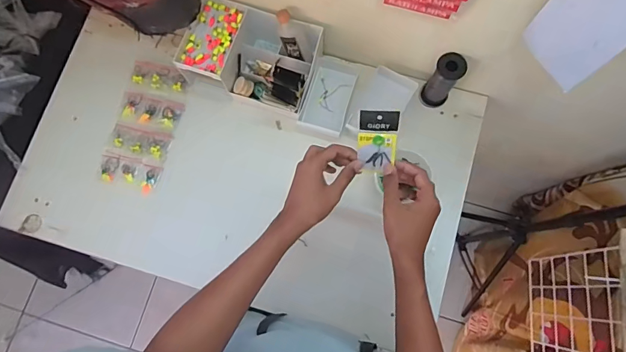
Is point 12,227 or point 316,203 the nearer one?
point 316,203

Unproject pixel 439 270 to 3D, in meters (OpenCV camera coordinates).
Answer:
(0.222, 0.166, 0.727)

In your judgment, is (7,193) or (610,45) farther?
(7,193)

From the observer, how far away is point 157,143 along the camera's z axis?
77.1 cm

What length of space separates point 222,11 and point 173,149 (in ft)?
0.88

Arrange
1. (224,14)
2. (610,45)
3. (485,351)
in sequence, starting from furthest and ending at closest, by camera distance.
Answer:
(485,351), (224,14), (610,45)

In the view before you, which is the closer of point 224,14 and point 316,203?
point 316,203

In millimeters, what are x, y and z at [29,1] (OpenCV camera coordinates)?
(-561, -346, 809)

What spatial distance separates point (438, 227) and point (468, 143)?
0.548ft

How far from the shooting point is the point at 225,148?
0.77 metres

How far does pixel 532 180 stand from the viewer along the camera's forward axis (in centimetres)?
108.9

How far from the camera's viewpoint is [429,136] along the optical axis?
2.547 feet

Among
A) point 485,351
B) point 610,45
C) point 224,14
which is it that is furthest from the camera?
point 485,351

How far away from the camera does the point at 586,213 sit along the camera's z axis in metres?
0.75

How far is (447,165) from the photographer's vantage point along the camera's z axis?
76.0 centimetres

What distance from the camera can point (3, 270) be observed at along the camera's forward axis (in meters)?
1.53

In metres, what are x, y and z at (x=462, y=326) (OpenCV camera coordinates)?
(0.478, 0.482, 1.325)

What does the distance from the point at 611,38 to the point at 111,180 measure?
783 mm

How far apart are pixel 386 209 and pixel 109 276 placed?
1.20 meters

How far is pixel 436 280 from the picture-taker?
725 millimetres

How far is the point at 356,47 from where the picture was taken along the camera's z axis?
2.542ft

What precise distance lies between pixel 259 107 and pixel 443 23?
1.166ft

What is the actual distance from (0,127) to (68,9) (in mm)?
263
